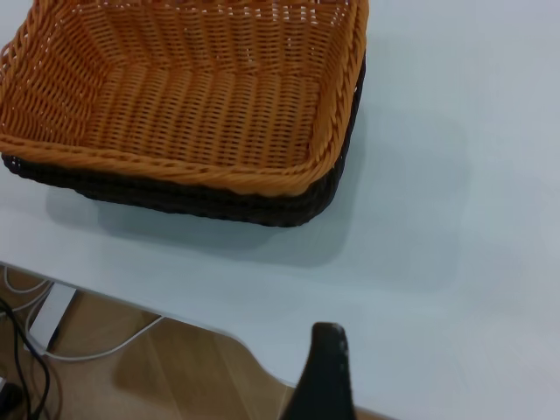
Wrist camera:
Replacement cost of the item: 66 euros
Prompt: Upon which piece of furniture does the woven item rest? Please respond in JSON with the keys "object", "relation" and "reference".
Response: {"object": "basket", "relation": "on", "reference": "table"}

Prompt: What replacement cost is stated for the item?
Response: The stated replacement cost is 66 euros.

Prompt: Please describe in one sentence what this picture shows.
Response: The picture shows an empty brown woven basket stacked on a dark one on a white table, with cables on the wooden floor below and a dark gripper part at the bottom edge.

Prompt: Which object, the black basket seen at (220,206) or the brown basket seen at (185,97), has more distance to the camera?
Response: The brown basket.

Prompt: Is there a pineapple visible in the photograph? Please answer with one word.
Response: No

